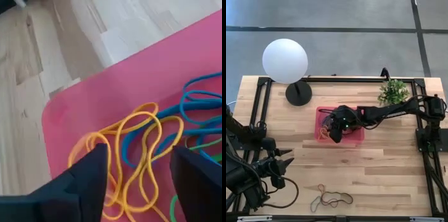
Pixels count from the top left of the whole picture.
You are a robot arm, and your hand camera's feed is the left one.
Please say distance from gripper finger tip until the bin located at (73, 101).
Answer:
8.8 cm.
